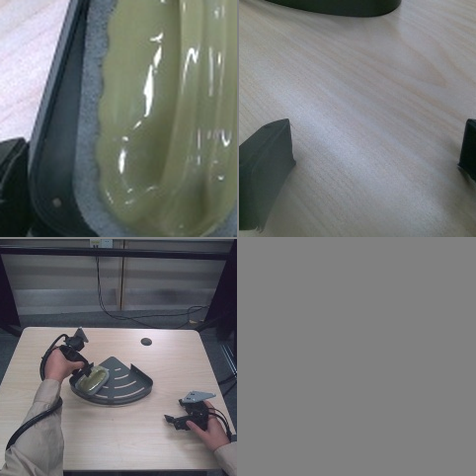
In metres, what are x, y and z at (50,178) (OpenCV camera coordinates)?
(-0.031, 0.027, 0.180)

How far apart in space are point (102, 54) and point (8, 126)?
2.24 inches

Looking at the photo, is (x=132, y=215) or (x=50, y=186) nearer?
(x=132, y=215)

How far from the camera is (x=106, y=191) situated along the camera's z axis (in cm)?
15.6

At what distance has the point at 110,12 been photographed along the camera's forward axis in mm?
160

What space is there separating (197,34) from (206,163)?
0.046 meters

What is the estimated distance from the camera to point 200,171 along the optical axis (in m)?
0.144

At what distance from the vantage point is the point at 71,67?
0.179 meters

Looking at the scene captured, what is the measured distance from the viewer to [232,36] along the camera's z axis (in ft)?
0.470

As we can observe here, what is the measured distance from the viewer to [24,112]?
0.183 m

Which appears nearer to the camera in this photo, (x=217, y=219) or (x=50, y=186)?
(x=217, y=219)

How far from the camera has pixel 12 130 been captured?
182 mm

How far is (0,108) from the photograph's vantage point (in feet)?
0.595

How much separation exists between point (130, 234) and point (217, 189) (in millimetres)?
40

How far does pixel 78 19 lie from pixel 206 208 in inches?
3.61

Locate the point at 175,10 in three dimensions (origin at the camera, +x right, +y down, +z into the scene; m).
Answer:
(0.020, -0.039, 0.147)

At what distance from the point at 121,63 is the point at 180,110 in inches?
1.16

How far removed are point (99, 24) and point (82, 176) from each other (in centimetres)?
6.1

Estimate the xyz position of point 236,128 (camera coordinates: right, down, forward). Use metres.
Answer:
(0.043, 0.004, 0.147)

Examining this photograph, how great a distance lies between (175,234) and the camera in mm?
149

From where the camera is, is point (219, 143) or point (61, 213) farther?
point (61, 213)
